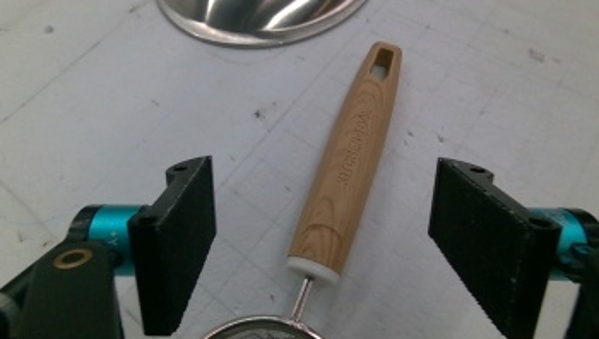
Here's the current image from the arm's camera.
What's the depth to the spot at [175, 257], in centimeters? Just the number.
7.7
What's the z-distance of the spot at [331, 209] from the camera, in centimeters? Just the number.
14.3
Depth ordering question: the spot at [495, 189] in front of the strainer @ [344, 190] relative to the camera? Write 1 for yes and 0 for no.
1
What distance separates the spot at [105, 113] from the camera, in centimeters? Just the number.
19.4
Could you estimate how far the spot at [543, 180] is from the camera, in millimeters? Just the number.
165
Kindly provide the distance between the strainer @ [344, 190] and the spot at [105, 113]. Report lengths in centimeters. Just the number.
13.6
